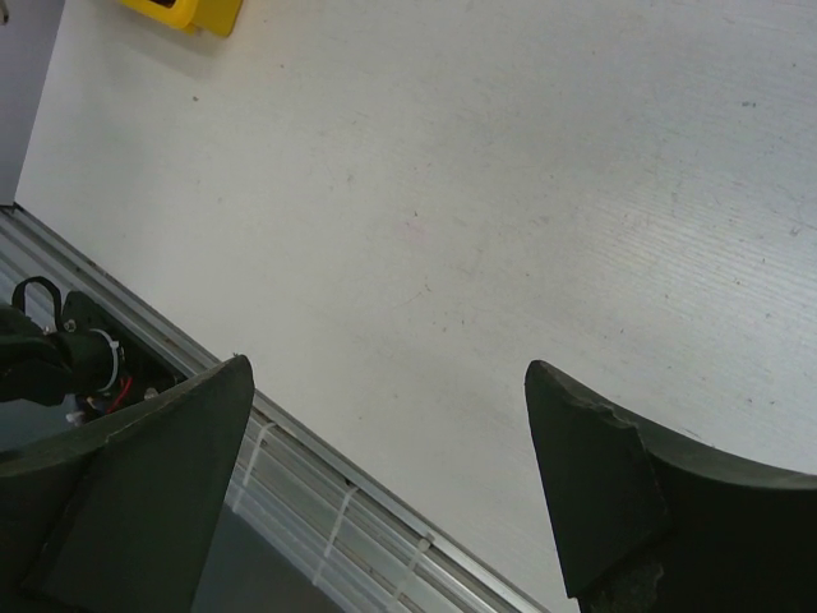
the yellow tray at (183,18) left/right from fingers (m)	left by 0.181
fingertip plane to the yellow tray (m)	0.360
